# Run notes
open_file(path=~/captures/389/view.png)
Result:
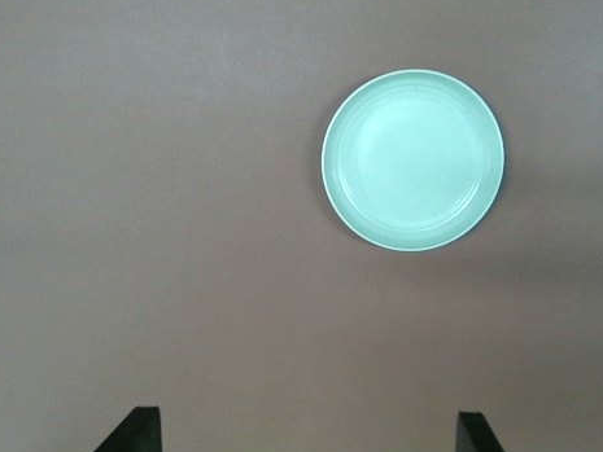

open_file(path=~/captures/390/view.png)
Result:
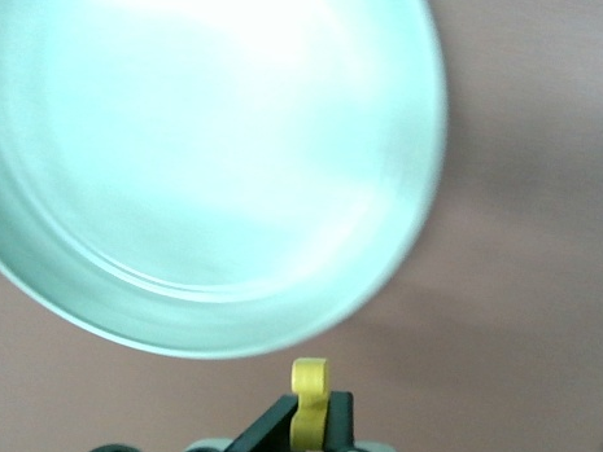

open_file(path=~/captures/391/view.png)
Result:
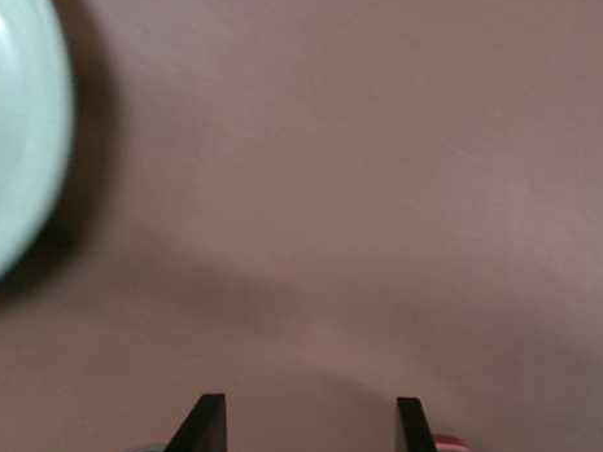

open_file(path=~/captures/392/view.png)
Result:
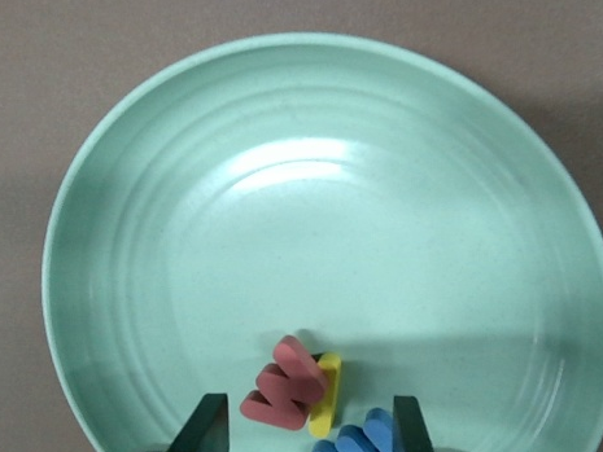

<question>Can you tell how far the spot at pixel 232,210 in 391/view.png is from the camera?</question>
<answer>24.0 centimeters</answer>
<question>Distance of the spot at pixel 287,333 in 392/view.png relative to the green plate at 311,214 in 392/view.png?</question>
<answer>4.9 centimeters</answer>
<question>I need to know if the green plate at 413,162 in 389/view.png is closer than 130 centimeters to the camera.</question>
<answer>yes</answer>
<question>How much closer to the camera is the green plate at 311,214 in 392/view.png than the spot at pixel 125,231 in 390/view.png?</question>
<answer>4.8 centimeters</answer>
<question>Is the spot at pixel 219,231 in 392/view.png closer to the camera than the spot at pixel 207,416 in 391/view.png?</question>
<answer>no</answer>
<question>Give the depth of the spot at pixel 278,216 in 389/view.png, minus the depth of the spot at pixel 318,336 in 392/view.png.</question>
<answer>41.5 centimeters</answer>
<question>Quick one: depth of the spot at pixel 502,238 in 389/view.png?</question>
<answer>57.9 centimeters</answer>
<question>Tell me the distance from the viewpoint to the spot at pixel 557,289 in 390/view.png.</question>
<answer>21.8 centimeters</answer>
